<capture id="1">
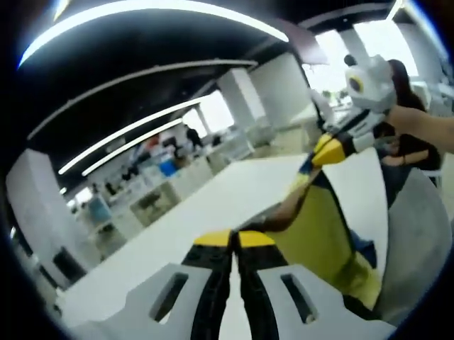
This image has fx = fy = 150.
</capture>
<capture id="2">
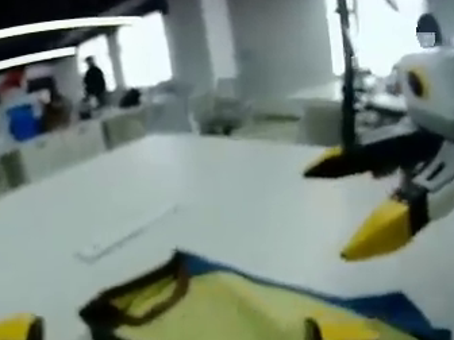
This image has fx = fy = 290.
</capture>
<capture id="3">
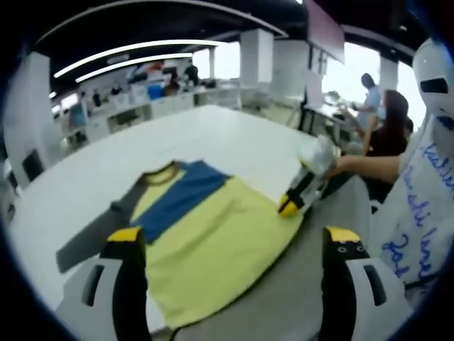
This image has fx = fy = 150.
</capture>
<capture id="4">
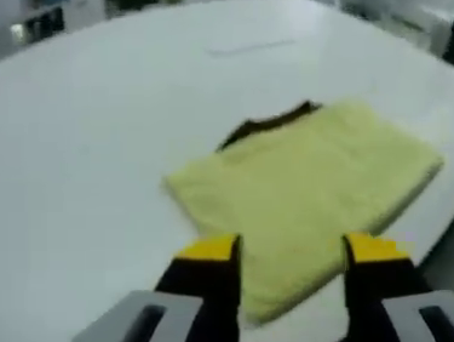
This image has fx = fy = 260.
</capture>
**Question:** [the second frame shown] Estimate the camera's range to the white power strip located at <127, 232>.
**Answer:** 19.4 inches

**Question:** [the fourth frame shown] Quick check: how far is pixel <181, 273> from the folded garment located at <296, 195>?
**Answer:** 9.6 inches

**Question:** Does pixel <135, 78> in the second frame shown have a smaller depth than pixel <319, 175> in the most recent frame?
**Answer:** no

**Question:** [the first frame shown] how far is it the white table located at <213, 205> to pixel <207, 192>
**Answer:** 8.6 inches

